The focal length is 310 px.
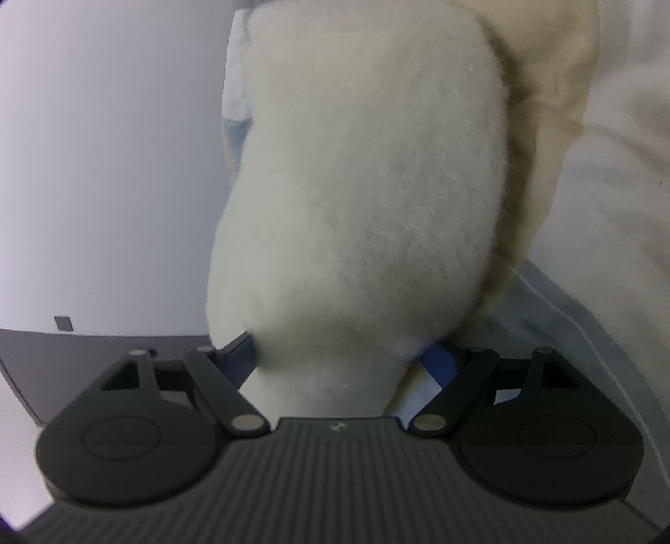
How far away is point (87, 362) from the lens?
1155 millimetres

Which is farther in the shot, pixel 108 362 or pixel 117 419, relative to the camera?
pixel 108 362

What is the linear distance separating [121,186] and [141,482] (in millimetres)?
1215

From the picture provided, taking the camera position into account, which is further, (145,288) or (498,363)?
(145,288)

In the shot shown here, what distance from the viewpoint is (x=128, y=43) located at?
64.4 centimetres

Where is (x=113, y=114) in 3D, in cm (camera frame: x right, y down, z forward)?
(-78.5, -52.2, 76.0)

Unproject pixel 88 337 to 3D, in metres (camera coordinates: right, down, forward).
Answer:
(-1.228, 0.346, 1.112)

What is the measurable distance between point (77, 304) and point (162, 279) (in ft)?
1.554

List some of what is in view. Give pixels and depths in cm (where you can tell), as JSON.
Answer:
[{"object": "white fleecy garment", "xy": [360, 201]}, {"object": "pale wall", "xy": [105, 168], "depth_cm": 84.4}, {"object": "beige cloth", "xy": [540, 126]}]

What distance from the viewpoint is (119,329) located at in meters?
1.188

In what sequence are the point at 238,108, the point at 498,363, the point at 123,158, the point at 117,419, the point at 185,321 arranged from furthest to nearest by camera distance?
the point at 185,321, the point at 123,158, the point at 238,108, the point at 498,363, the point at 117,419

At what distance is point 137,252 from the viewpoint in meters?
1.063

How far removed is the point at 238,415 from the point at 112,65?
118.8 centimetres

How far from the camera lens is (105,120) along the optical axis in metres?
0.757

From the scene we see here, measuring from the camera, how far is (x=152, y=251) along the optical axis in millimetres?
1093

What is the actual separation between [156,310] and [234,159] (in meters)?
1.034

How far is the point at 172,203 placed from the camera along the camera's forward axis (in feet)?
3.394

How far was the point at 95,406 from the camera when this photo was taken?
4.9cm
